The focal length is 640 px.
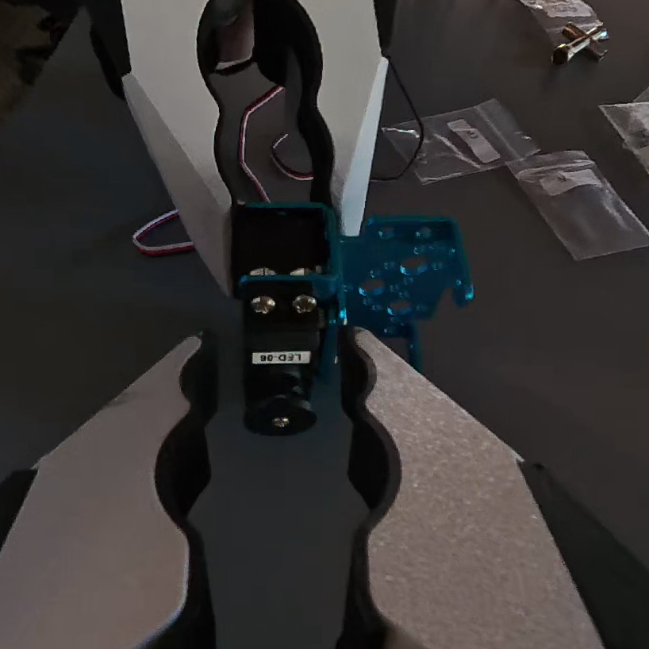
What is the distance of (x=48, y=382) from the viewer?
194 mm

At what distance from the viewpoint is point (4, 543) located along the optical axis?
76 mm

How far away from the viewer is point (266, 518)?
0.18 meters

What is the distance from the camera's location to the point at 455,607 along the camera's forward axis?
71 mm

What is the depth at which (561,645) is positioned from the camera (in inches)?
2.63

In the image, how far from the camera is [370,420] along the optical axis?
0.10 metres
